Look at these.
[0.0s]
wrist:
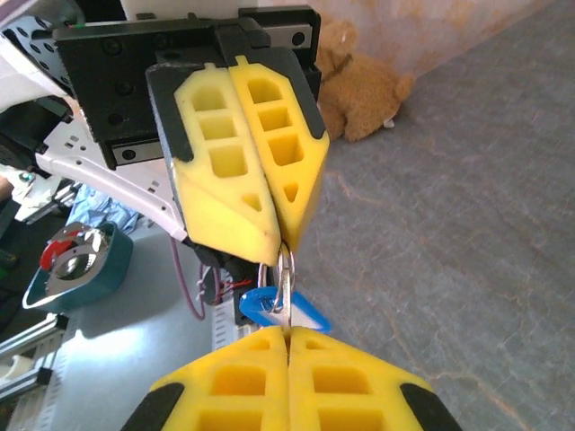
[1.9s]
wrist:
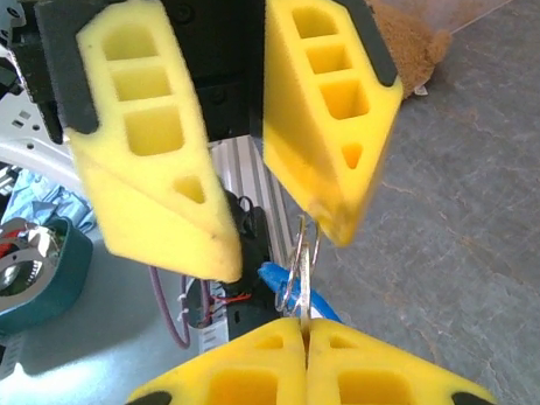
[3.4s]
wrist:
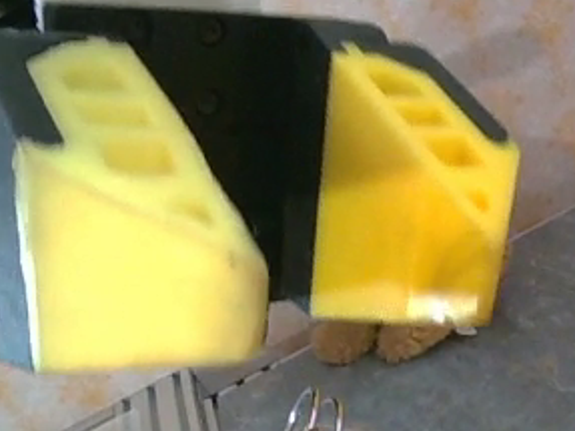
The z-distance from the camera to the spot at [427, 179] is 13.4 centimeters.
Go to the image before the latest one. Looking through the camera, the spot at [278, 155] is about 13.6 centimeters away.
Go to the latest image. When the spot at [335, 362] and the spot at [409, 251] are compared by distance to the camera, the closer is the spot at [409, 251].
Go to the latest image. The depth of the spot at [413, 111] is 15.4 centimeters.
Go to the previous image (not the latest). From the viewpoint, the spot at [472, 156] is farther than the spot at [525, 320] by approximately 12.2 centimeters.
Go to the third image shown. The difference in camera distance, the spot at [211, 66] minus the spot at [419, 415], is -44.3 centimeters.
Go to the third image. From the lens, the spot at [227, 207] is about 11.1 centimeters away.
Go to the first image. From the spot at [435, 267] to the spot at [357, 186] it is 19.1 centimeters.
